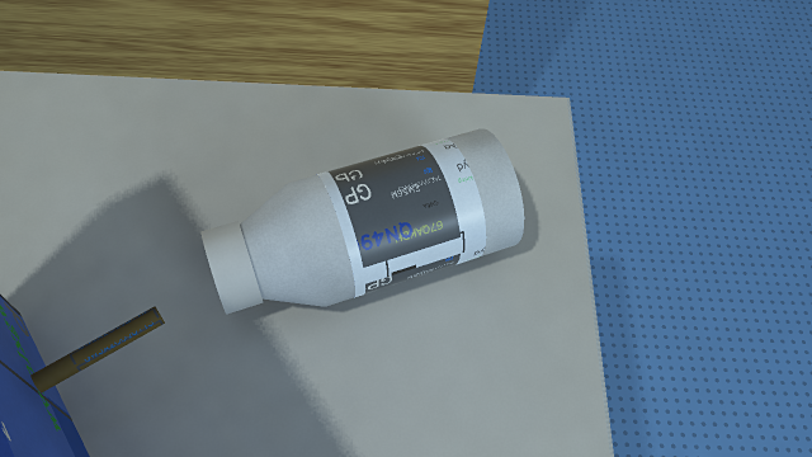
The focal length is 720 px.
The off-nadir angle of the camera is 31°.
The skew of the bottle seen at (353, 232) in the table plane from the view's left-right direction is 21°.
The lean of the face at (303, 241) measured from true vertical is 55°.
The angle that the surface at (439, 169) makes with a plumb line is 89°.
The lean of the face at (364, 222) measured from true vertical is 64°.
